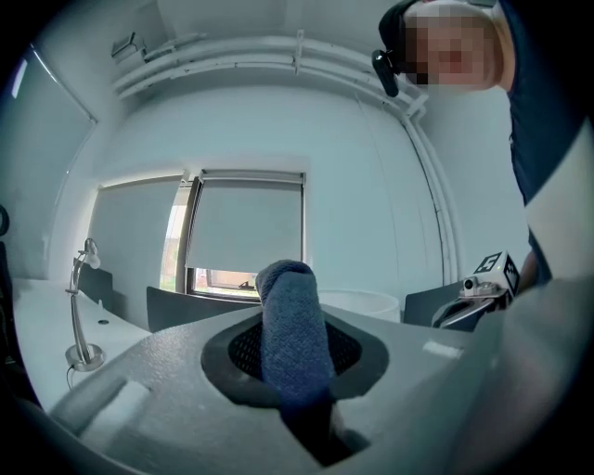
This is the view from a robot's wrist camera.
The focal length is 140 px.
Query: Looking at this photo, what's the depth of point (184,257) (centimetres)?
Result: 74.1
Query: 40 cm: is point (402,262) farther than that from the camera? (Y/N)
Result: Y
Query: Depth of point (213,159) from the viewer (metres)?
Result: 0.732
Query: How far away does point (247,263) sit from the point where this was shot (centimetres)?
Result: 77.5
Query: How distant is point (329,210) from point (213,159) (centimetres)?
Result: 77.1
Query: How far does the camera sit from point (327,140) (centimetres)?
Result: 79.1
